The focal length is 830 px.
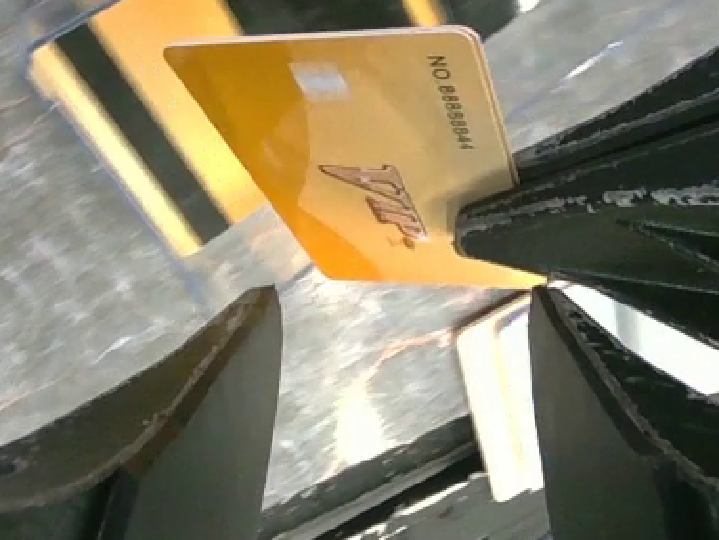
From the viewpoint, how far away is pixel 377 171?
0.533ft

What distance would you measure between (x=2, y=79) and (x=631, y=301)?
0.633ft

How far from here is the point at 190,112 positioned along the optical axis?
261mm

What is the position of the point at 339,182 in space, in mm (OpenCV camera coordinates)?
(-4, -18, 169)

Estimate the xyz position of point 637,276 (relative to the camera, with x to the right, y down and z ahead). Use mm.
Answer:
(54, 1, 159)

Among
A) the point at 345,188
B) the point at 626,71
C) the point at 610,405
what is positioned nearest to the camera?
the point at 610,405

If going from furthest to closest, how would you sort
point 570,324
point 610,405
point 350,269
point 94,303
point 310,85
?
point 94,303, point 350,269, point 310,85, point 570,324, point 610,405

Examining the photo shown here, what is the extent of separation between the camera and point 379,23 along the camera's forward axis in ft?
0.935

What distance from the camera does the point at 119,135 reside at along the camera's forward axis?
255 mm

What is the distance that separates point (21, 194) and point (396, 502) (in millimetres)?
213

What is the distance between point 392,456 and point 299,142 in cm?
23.8

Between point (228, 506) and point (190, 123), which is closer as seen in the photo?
point (228, 506)

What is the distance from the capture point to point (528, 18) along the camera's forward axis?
0.313 m

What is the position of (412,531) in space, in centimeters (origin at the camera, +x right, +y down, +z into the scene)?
(2.5, 11.9, 39.1)

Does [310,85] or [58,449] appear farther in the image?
[310,85]

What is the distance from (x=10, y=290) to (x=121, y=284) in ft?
0.113

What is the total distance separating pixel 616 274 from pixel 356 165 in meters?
0.055

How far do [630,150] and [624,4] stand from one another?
8.68 inches

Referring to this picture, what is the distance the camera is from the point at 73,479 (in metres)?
0.071

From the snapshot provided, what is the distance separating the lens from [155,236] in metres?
0.288

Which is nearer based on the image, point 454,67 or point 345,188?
point 454,67

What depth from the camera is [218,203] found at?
10.86 inches

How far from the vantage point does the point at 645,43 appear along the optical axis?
0.341 metres
